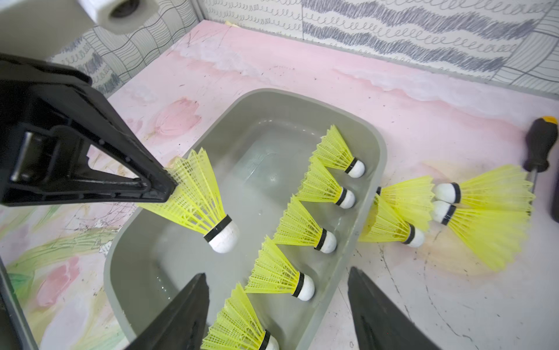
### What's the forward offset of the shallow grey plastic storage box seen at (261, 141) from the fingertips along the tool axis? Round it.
roughly 29 cm

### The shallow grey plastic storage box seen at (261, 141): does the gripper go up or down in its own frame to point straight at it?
down

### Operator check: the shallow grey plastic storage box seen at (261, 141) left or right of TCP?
left

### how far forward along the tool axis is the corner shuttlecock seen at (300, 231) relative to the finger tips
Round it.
roughly 12 cm

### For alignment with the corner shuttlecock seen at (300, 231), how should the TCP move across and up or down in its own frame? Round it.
3 cm right and 8 cm down

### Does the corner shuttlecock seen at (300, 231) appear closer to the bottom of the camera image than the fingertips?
no

